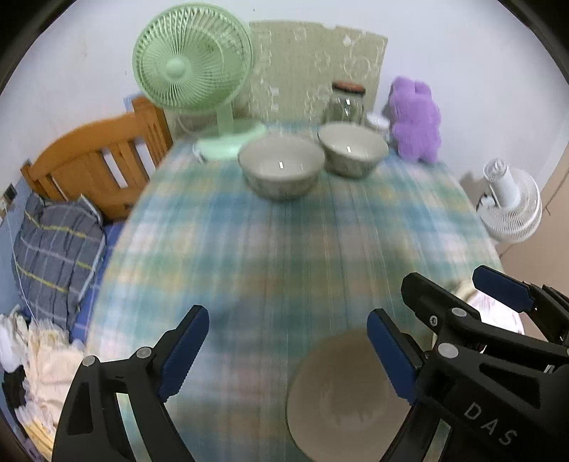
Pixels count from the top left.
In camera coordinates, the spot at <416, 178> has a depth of 39.1 centimetres.
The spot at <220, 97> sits 27.6 centimetres from the camera.
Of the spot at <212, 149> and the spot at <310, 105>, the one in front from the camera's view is the spot at <212, 149>.
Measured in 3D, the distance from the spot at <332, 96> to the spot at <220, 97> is 22.5 centimetres.
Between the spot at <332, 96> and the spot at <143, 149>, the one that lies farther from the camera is the spot at <143, 149>.
